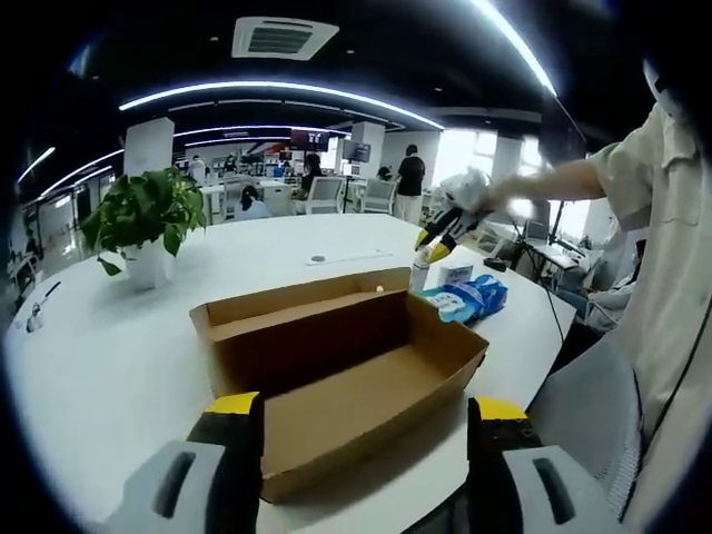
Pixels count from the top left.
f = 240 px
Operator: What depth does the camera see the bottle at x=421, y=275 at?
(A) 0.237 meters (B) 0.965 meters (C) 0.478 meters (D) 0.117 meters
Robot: (C) 0.478 meters
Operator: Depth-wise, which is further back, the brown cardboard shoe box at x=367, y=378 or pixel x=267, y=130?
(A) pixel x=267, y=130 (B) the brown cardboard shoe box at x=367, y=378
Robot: (A) pixel x=267, y=130
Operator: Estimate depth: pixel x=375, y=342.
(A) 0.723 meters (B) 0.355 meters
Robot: (B) 0.355 meters
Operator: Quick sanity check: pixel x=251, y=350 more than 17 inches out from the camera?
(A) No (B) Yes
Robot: (A) No
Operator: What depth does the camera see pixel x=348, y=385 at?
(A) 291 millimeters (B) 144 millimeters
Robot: (A) 291 millimeters
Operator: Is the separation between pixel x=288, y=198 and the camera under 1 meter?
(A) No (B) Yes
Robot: (A) No
